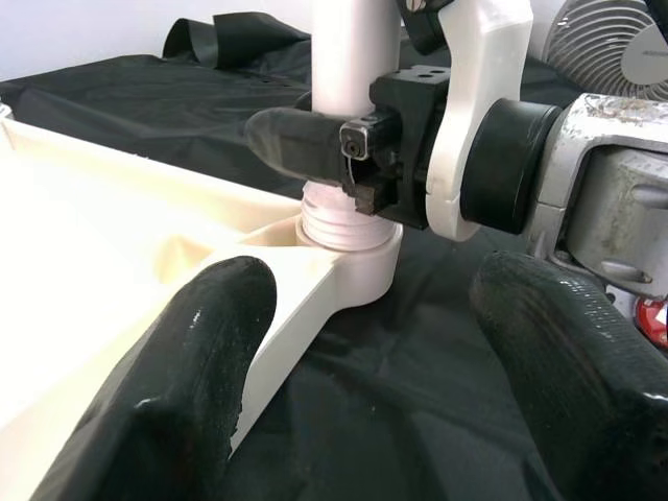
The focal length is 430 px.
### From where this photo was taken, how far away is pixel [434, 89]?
13.9 centimeters.

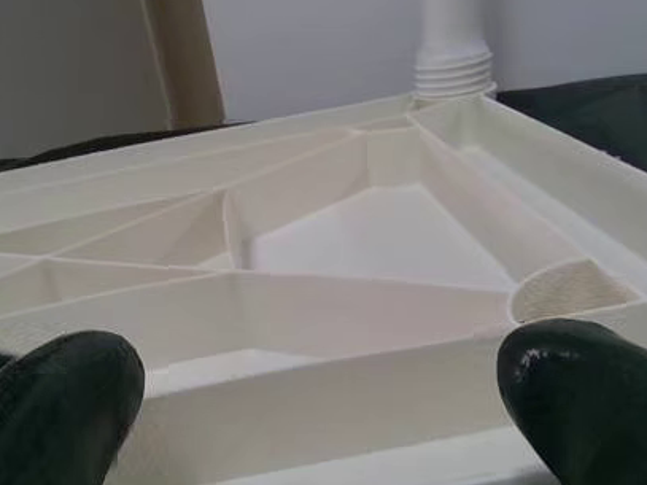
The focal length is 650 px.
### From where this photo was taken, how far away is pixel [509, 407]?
10.2 centimeters.

